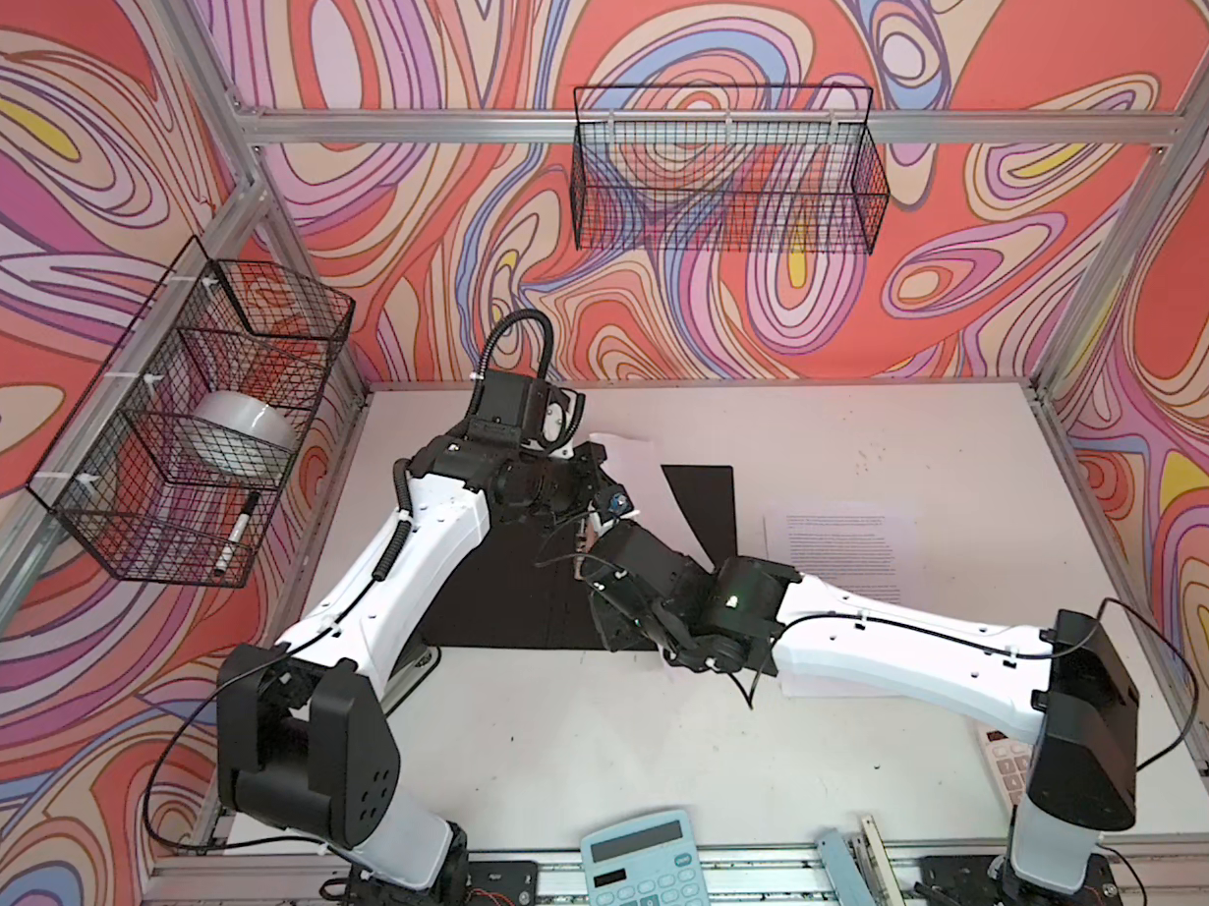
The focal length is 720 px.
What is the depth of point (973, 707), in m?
0.481
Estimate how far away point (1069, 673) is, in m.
0.508
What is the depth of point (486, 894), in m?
0.741
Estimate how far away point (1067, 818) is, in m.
0.488
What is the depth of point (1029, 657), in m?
0.459
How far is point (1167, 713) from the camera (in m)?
0.886
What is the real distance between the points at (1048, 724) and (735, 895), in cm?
47.5
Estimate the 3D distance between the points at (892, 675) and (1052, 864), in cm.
27.9
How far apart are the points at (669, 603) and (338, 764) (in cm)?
24.6
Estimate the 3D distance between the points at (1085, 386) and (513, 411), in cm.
98.2
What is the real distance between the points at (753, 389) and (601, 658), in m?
0.567
